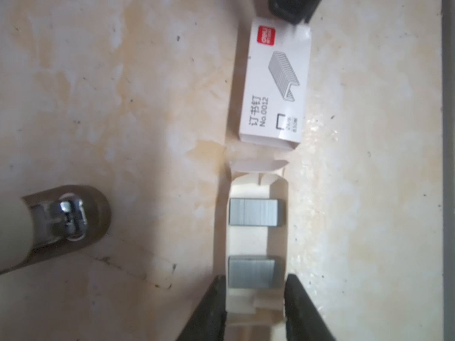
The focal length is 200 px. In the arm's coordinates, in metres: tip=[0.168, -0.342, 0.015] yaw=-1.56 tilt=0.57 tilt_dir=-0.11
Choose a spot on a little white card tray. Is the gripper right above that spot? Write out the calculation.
Little white card tray: pixel (278, 243)
Where the gripper would land: (253, 288)
Error right in the picture ≈ 0.011 m
Error up in the picture ≈ 0.020 m
Picture right, in the arm's axes = (cos(yaw), sin(yaw)) = (cos(-1.56), sin(-1.56)) = (0.011, -1.000)
Picture up, in the arm's axes = (-sin(yaw), cos(yaw)) = (1.000, 0.011)
Move = error right × picture right + error up × picture up = 0.011 × (0.011, -1.000) + 0.020 × (1.000, 0.011) = (0.020, -0.011) m
Target = tip + move = (0.168, -0.342) + (0.020, -0.011) = (0.188, -0.353) m
Distance to move = √(0.020² + (-0.011)²) = 0.023 m
Lined up (within 0.02 m)? 0.023 ≥ 0.02, so no
